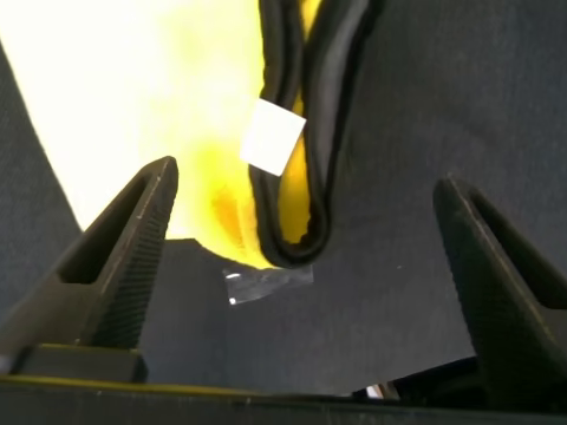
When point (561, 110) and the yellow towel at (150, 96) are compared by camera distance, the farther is point (561, 110).
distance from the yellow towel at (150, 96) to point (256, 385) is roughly 213 millimetres
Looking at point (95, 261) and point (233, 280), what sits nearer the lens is point (95, 261).
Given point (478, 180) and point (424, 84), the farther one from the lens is point (478, 180).
